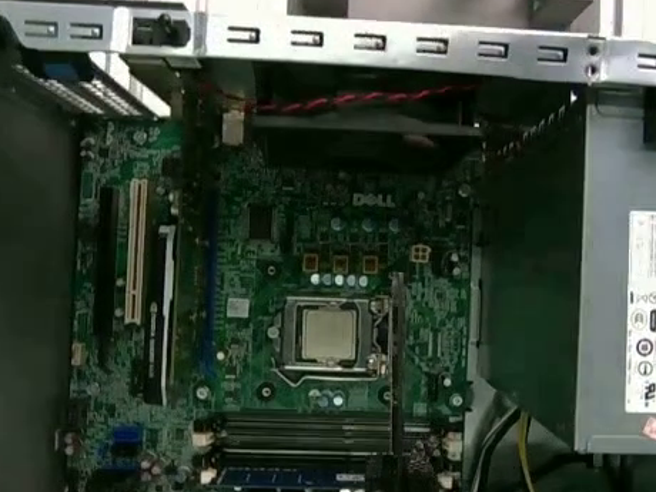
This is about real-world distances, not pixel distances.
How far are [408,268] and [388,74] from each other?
0.170 meters

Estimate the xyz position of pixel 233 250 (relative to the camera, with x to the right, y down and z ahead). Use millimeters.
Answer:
(-58, 3, 355)

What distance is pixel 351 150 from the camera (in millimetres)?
259

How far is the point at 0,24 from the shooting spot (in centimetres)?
20.6

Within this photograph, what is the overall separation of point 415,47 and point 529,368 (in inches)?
6.22

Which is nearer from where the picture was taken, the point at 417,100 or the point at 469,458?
the point at 417,100

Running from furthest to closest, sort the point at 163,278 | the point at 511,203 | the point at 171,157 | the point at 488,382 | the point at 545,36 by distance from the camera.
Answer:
the point at 171,157 > the point at 488,382 > the point at 511,203 > the point at 163,278 > the point at 545,36

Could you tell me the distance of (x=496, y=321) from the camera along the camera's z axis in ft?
1.060

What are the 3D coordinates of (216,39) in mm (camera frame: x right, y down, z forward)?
(-39, -72, 200)

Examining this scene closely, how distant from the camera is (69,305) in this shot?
35.3 centimetres

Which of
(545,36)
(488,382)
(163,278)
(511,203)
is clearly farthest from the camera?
(488,382)

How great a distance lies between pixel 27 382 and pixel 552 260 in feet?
0.906

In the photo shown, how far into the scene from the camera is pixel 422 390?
351 millimetres

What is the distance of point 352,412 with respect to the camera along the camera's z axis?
350mm

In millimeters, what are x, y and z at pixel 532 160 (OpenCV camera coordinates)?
(101, -42, 272)

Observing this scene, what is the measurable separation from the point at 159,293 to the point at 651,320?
221 mm

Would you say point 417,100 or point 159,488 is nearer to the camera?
point 417,100

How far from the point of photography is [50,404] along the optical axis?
333mm

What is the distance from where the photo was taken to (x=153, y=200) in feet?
1.135

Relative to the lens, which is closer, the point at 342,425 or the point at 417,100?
the point at 417,100

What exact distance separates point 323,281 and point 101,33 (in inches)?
7.60

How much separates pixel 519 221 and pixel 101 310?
24.9 cm

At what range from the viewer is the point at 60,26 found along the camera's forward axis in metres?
0.200
